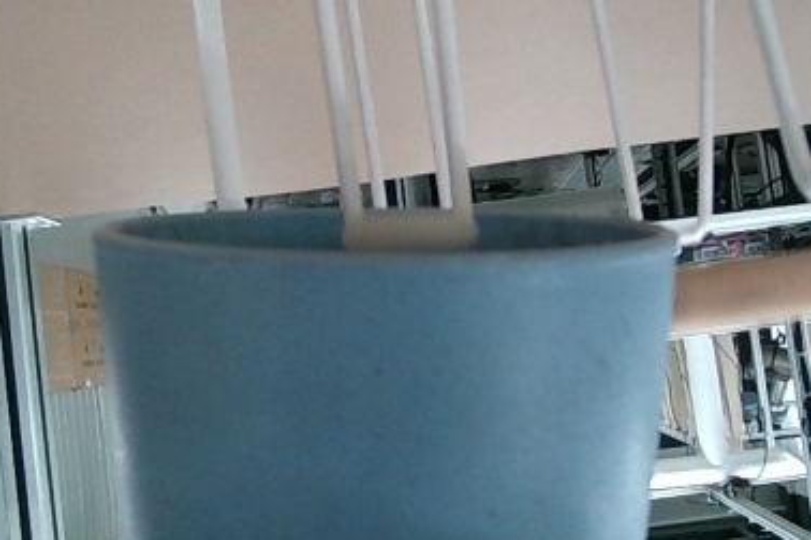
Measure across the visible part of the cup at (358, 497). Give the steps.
Real span ≈ 7.2 cm
Opposite edges: (127, 497), (649, 497)
Span in the image = 649 - 127 = 522 px
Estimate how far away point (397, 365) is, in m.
0.091
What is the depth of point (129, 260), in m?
0.099
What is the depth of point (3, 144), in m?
0.579
